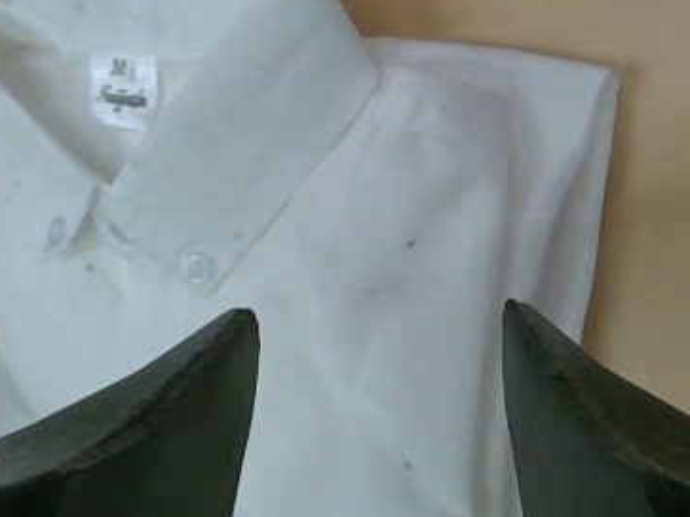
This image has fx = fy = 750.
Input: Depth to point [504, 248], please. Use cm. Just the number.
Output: 21.3
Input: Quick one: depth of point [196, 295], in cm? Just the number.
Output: 27.0
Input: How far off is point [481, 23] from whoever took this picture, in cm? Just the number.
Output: 22.5
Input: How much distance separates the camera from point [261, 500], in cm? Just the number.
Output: 27.0
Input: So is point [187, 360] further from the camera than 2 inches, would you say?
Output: yes
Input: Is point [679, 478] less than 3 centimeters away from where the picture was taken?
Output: no
